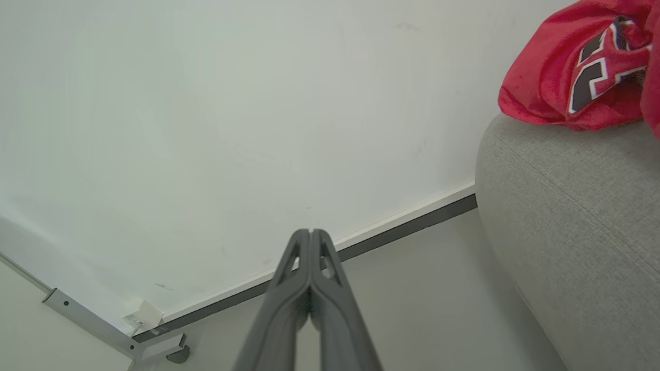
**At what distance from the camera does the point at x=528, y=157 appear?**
I'd estimate 31.2 cm.

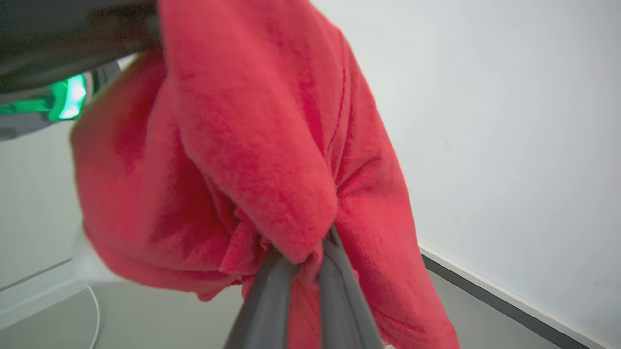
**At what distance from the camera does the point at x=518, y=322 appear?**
I'd estimate 53.5 cm.

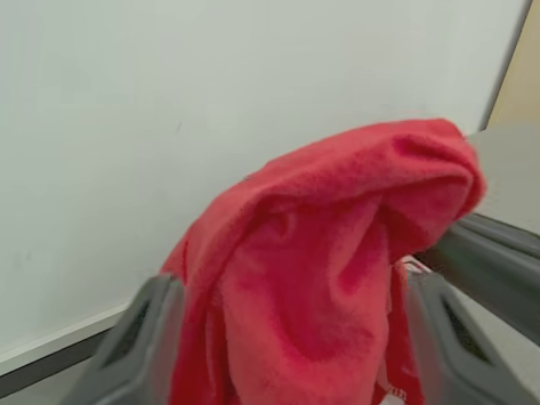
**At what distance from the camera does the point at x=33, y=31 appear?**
I'd estimate 59.4 cm.

